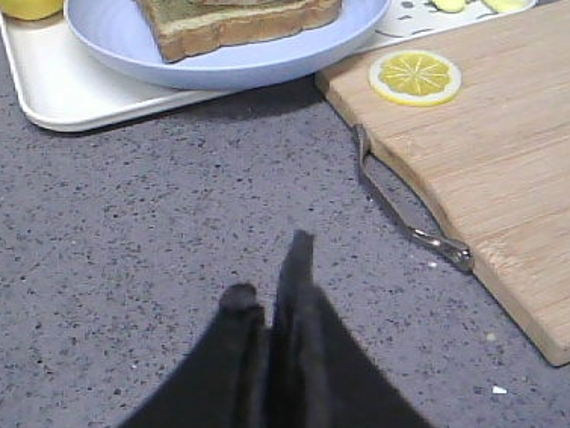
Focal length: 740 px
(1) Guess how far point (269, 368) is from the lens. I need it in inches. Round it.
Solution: 4
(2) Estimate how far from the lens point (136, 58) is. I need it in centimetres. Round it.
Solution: 50
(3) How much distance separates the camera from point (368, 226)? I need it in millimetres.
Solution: 393
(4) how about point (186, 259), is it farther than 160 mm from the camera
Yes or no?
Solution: yes
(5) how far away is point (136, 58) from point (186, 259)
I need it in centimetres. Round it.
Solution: 18
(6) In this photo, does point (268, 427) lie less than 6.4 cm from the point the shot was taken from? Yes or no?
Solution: no
